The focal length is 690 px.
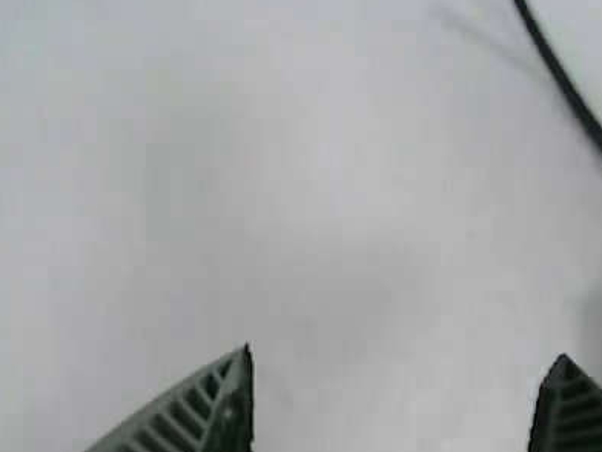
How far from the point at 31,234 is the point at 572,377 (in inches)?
8.29

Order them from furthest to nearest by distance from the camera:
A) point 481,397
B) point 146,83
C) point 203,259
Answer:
point 146,83, point 203,259, point 481,397

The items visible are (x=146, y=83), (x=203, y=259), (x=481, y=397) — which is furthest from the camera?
(x=146, y=83)

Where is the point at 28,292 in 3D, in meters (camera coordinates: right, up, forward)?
(-0.099, -0.024, 0.251)

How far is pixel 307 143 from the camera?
0.859 feet

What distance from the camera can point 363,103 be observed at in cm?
26.6

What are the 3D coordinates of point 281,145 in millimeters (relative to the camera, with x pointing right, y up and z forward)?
(-7, 31, 264)

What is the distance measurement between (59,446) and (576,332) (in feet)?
0.543

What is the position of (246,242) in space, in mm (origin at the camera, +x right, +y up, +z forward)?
(-19, -6, 246)

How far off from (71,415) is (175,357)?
0.126 feet

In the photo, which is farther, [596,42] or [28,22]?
[28,22]

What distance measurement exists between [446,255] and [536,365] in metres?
0.045

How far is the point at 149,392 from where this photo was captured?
22.5cm

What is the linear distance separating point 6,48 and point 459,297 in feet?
0.762

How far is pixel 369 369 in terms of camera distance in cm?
21.5

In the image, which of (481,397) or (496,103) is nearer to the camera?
(481,397)

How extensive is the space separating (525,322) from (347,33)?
0.139 meters

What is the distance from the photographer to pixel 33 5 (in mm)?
329

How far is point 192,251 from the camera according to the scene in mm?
248

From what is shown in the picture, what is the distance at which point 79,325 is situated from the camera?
242 millimetres

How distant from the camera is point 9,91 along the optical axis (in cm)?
30.3

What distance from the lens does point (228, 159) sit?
26.5 cm

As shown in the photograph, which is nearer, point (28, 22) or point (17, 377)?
point (17, 377)
